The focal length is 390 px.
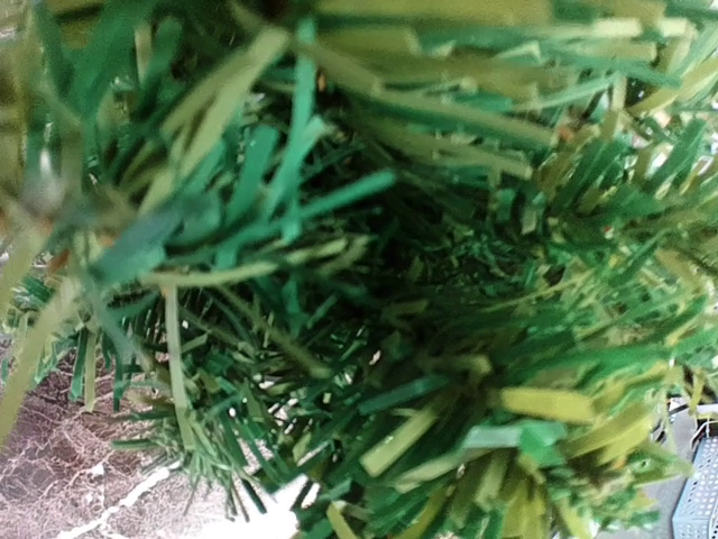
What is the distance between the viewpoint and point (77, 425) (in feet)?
0.557

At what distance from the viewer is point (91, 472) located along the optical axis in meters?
0.165

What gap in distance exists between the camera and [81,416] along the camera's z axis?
0.565 ft

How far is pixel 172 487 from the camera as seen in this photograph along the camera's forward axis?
18.3 cm

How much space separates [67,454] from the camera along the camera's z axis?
16.2cm

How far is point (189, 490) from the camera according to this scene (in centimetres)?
18.7

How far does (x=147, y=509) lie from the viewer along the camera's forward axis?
0.173 metres

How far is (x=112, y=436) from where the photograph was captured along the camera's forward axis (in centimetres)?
17.7
